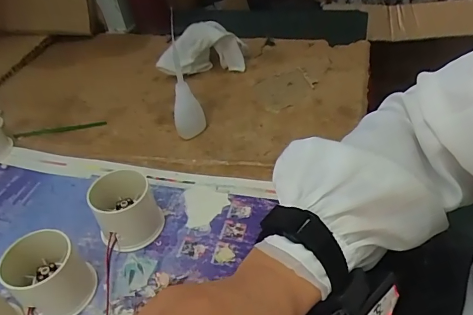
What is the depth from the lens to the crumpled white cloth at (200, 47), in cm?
53.9
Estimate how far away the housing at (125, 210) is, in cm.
34.6
